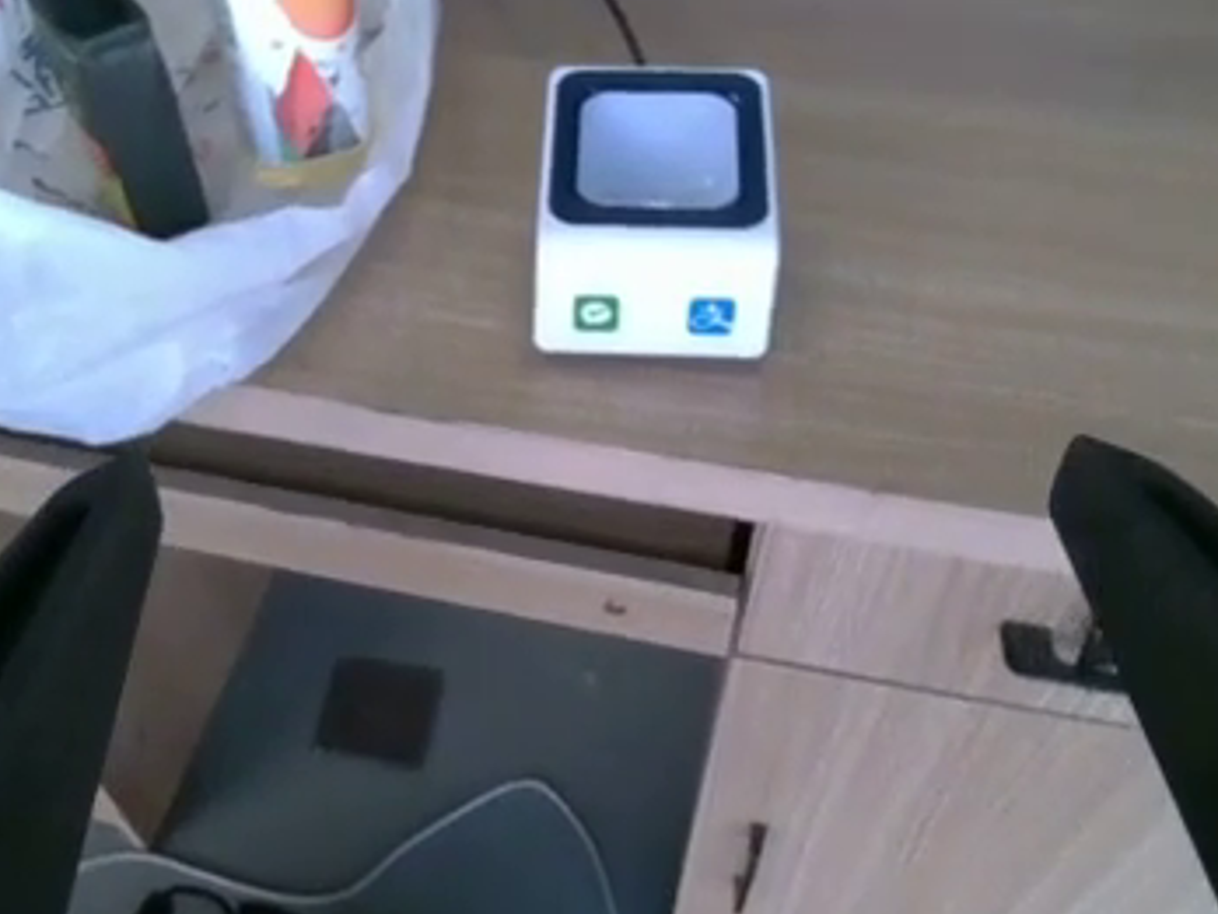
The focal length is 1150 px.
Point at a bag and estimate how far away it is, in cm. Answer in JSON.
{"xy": [99, 320], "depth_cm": 43.1}
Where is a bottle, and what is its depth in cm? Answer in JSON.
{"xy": [292, 78], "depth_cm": 50.4}
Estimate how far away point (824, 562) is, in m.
0.490
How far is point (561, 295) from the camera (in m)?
0.452
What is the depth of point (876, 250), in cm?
52.0
